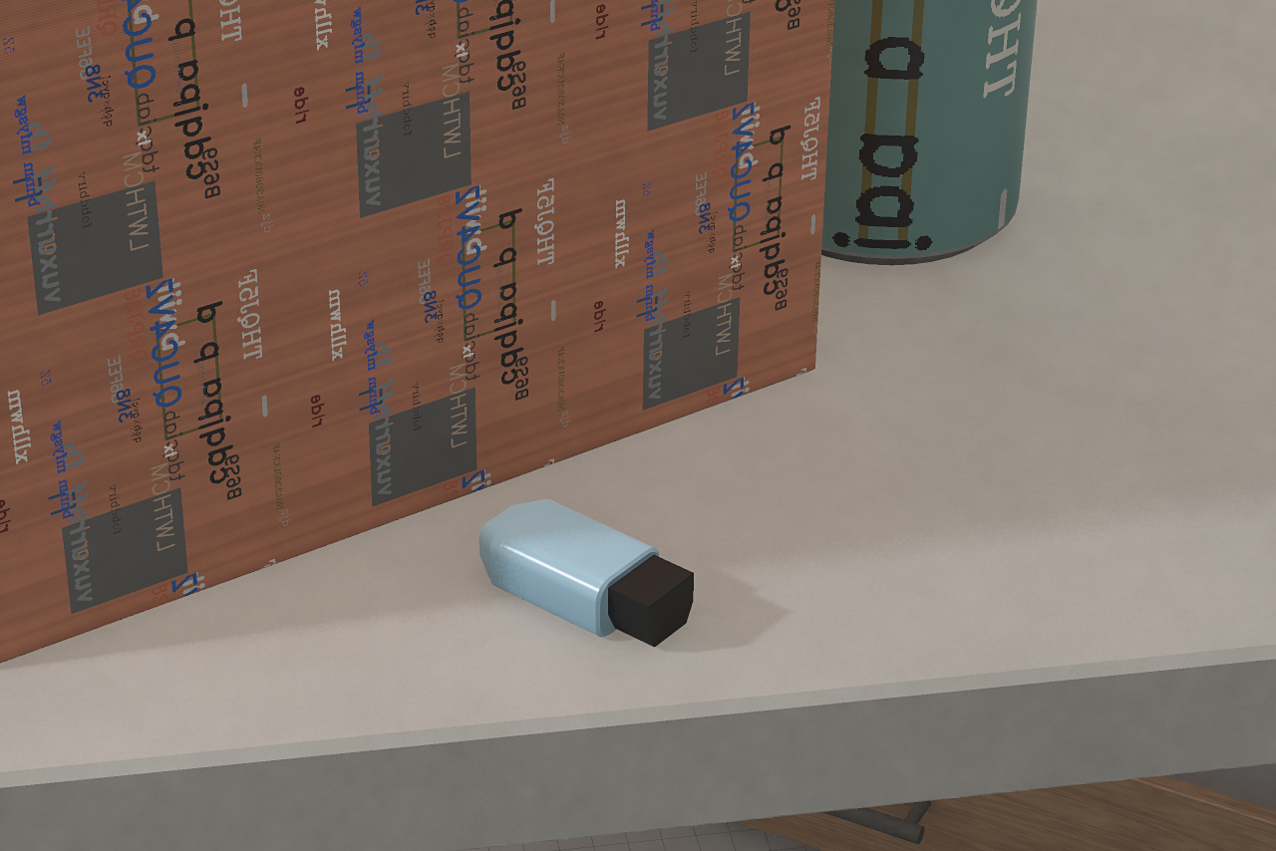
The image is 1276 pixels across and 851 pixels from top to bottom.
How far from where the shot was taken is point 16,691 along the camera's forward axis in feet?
1.827

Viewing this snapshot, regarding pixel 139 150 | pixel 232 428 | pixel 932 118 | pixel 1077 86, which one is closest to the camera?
pixel 139 150

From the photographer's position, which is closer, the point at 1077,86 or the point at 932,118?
the point at 932,118

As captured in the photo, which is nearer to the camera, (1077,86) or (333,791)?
(333,791)

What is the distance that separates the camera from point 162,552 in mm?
573

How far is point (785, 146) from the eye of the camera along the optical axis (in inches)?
24.39

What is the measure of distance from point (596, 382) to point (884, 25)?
4.31 inches

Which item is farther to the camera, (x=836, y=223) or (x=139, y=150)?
(x=836, y=223)

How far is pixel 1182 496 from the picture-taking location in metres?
0.617

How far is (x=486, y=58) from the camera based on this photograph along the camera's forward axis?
1.849 feet

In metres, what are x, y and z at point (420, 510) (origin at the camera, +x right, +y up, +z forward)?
(-0.044, -0.017, 0.607)

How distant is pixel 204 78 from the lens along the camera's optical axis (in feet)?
1.735

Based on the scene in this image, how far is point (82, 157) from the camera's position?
52.2 centimetres

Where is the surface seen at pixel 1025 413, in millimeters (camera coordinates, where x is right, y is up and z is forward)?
(84, 3, 643)

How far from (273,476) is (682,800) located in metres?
0.101

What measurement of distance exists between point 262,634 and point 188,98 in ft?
0.354

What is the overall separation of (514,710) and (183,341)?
9.2cm

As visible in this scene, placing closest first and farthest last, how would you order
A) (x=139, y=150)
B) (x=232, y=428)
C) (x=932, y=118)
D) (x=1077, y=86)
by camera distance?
(x=139, y=150), (x=232, y=428), (x=932, y=118), (x=1077, y=86)

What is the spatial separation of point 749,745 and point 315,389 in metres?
0.108

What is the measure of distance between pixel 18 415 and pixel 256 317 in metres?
0.049

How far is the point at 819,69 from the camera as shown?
61.5cm

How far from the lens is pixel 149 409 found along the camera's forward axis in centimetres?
55.5

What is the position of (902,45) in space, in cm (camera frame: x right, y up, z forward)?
(5.9, 8.4, 66.2)
